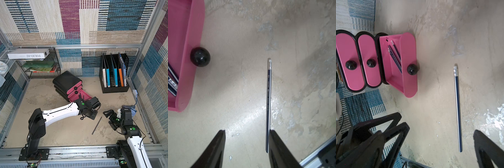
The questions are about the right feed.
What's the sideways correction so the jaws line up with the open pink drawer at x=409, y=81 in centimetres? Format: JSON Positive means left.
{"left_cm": 5.9}

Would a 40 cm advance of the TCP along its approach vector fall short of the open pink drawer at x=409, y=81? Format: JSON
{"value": false}

